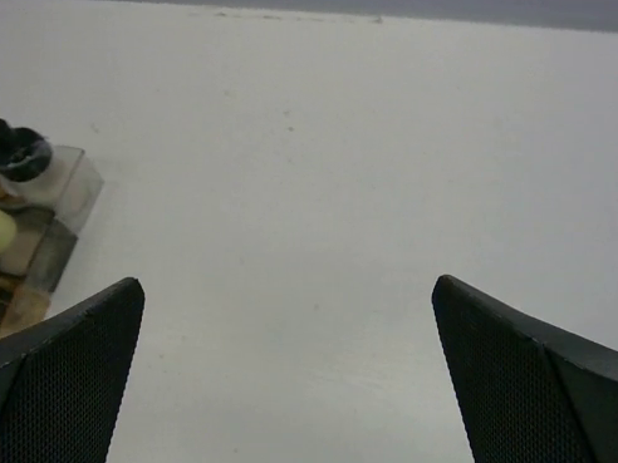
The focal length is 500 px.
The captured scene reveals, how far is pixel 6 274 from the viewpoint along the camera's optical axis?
49.9 cm

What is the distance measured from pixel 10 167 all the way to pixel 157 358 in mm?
250

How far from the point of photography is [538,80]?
630 millimetres

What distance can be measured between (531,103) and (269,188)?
0.34 meters

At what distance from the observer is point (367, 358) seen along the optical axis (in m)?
0.50

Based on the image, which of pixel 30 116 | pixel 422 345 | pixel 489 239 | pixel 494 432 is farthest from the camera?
pixel 30 116

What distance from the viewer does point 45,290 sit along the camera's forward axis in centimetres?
53.5

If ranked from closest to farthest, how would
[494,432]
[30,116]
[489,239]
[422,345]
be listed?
[494,432] → [422,345] → [489,239] → [30,116]

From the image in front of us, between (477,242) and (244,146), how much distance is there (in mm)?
301

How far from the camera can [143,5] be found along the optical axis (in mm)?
743

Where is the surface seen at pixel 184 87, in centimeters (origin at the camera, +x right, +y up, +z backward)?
(-17.2, 19.9, -66.8)

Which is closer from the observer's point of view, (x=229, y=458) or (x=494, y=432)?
(x=494, y=432)

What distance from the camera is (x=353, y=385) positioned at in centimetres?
49.3

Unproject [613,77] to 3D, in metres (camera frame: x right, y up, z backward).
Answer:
(0.384, 0.195, -0.625)

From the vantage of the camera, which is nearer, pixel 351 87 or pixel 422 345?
pixel 422 345

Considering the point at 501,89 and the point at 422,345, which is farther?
the point at 501,89

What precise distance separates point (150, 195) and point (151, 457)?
29.5 centimetres

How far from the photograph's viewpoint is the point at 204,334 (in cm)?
52.5

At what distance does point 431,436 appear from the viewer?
18.48 inches

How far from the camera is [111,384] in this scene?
12.5cm

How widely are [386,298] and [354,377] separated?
88mm

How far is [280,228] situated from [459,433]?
10.93 inches

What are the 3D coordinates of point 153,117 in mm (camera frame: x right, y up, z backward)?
(-208, 153, -651)
